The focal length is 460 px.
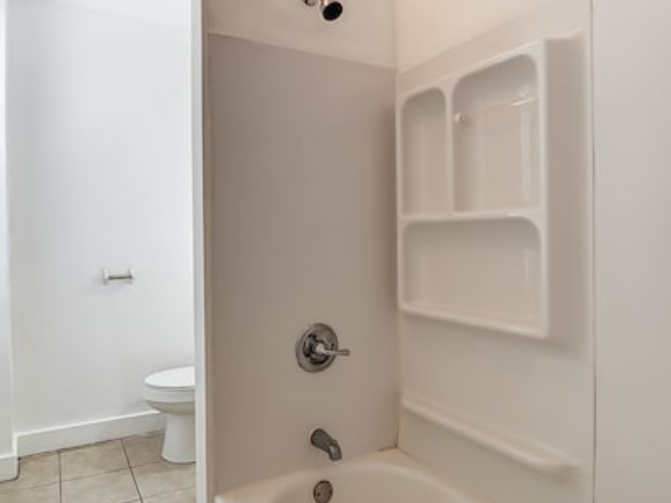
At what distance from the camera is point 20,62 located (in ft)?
7.97

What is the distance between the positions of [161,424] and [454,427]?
215cm

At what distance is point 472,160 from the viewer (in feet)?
4.55

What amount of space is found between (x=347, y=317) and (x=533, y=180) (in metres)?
0.72

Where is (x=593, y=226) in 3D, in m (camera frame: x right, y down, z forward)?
(0.59, -0.06, 1.14)

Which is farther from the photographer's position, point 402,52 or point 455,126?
point 402,52

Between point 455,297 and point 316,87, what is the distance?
81 cm

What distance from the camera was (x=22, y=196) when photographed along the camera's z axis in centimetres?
244

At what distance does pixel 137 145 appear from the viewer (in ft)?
9.20

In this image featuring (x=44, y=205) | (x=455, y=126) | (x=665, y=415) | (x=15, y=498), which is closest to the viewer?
(x=665, y=415)

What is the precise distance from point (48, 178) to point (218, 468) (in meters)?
2.05

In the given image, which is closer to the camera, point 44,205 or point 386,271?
point 386,271

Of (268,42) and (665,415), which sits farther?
(268,42)

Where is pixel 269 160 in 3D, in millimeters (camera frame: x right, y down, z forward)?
(-215, -290, 1448)

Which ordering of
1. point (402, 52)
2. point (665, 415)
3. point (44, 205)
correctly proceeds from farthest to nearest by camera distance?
point (44, 205), point (402, 52), point (665, 415)

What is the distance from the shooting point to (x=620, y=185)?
3.57 ft

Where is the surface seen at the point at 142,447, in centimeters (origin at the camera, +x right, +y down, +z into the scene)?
(-117, 118, 267)

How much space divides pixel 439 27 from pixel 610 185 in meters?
0.76

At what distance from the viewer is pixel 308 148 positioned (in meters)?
1.51

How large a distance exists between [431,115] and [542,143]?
466 mm

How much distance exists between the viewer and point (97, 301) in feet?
8.84

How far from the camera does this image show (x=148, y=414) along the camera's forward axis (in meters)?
2.85

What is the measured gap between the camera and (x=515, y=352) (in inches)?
51.3
